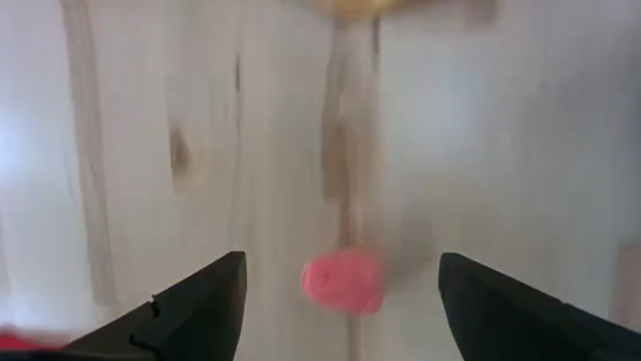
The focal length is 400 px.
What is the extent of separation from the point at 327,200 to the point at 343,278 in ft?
0.121

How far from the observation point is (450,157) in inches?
6.97

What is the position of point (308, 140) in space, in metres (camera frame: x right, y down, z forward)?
(-0.006, -0.019, 0.184)

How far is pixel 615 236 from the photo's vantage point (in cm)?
17.0

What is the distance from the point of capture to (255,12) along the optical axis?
7.24 inches

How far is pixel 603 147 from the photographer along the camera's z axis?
0.169 metres

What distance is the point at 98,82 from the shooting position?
19.6 centimetres

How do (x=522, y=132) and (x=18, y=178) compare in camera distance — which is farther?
(x=18, y=178)

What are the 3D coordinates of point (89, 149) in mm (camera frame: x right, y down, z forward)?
(-118, -16, 199)

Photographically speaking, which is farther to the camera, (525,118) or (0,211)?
(0,211)

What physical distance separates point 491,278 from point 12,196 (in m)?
0.237

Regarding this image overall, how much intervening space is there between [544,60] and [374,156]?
80 millimetres

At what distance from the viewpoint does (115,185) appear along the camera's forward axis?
19.8 cm

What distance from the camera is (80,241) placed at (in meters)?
0.203

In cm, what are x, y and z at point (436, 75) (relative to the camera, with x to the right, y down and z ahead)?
(5.0, -4.6, 17.6)

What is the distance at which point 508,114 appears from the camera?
173mm

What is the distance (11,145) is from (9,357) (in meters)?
0.222

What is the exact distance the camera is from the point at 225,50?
0.613ft

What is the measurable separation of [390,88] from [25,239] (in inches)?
8.16

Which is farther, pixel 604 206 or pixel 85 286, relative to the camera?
pixel 85 286

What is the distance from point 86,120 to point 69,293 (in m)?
0.093
